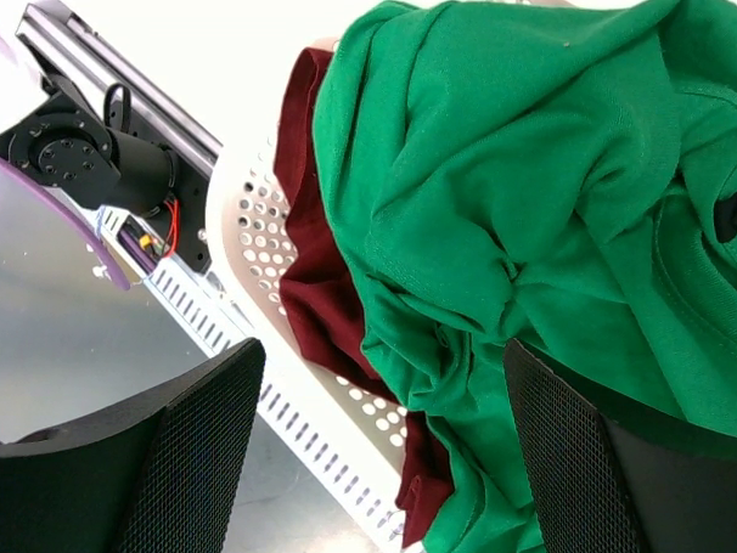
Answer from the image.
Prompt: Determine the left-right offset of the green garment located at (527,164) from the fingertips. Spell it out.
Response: forty-seven millimetres right

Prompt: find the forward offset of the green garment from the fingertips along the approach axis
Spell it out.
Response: forty-nine millimetres

